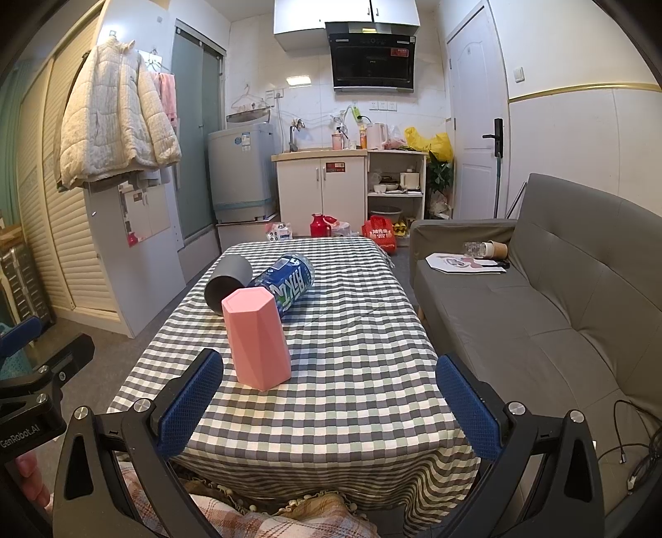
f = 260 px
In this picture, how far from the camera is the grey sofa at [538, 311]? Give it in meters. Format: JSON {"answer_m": 0.66}
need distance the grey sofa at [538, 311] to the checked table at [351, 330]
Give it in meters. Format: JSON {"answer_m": 0.76}
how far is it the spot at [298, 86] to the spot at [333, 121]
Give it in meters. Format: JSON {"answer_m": 0.51}
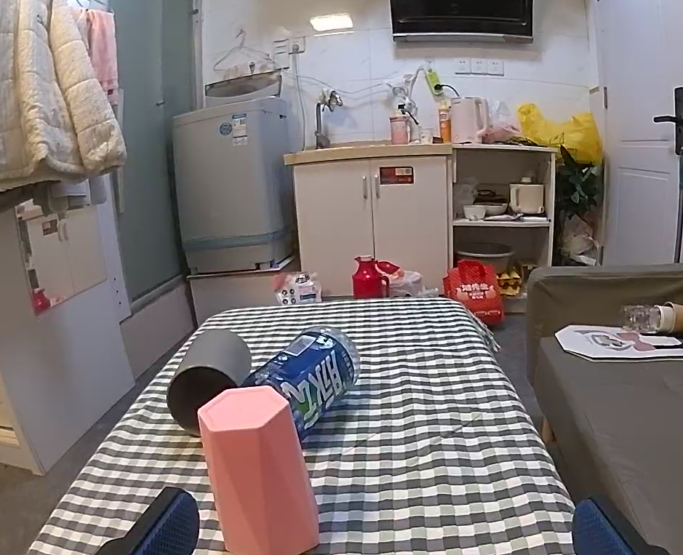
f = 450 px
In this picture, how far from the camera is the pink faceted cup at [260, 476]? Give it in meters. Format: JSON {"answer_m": 0.22}
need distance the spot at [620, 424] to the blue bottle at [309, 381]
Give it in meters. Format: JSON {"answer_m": 0.61}
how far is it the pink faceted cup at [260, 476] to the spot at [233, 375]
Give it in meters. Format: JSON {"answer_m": 0.16}
